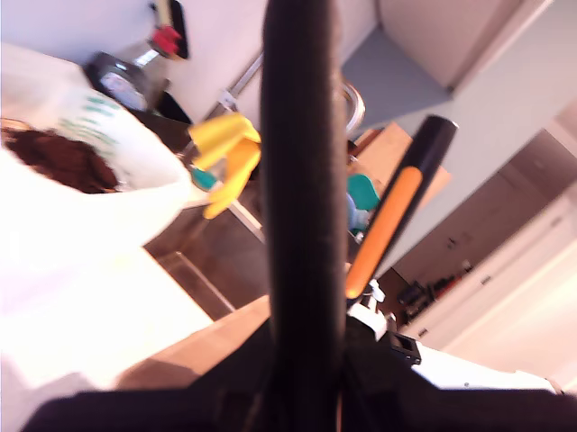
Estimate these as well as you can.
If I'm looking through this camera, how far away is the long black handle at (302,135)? 0.073 meters
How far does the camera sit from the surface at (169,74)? 0.701 meters
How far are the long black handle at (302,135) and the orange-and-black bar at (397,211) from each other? 0.161 meters
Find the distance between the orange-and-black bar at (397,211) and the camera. 0.225 meters
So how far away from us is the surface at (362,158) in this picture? 1.685 meters
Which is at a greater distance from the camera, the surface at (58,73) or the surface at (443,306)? the surface at (443,306)
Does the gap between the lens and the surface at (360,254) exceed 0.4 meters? no
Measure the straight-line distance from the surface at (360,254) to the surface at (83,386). 0.321 meters
